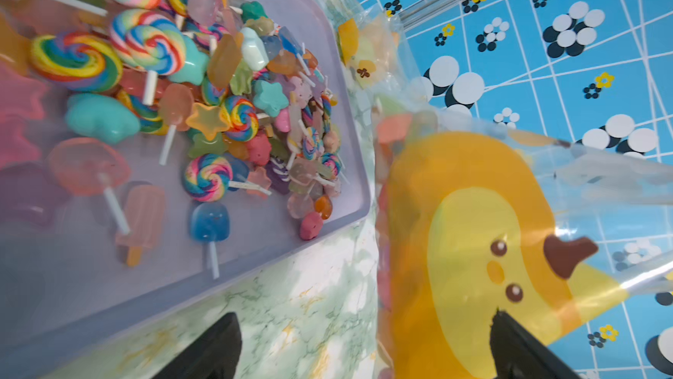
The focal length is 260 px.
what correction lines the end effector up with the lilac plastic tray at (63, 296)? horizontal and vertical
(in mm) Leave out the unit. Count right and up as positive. -115, 5
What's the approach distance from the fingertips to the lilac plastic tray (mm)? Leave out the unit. 8
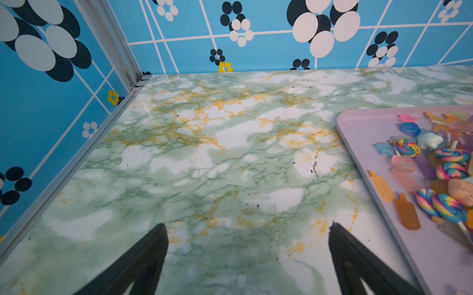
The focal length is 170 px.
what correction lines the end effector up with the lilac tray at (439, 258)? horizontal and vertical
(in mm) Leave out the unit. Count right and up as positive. 174, -70
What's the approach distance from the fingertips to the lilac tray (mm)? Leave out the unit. 24
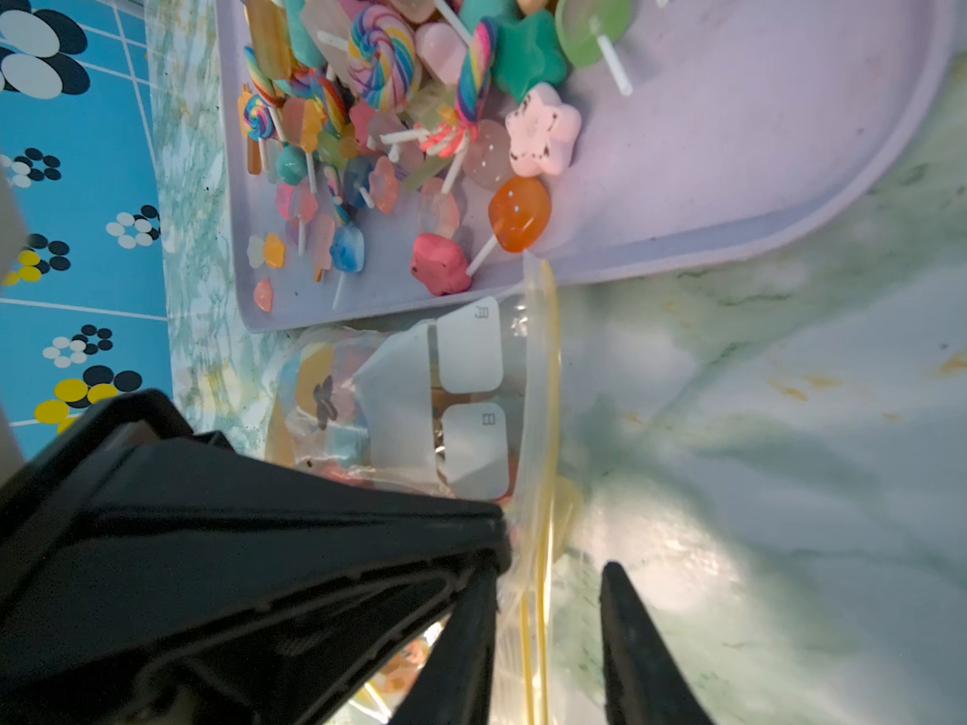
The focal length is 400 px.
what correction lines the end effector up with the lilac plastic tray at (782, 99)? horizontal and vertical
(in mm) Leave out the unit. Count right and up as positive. 54, 95
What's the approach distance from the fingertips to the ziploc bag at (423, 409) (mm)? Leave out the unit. 42
